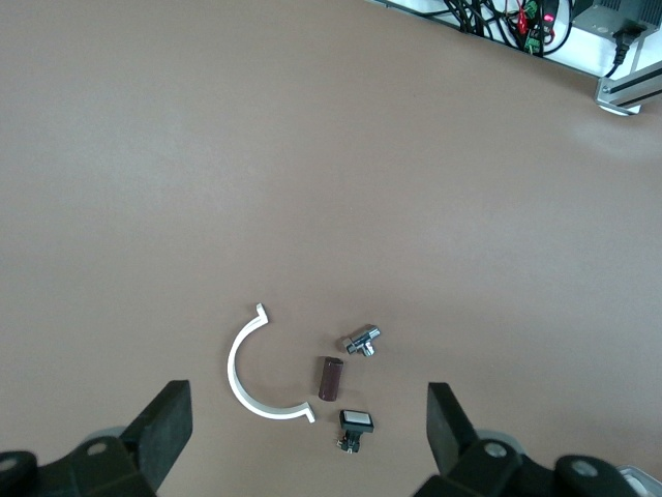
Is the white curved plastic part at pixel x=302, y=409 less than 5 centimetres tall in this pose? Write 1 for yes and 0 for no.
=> 1
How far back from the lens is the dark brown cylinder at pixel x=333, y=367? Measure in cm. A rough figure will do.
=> 62 centimetres
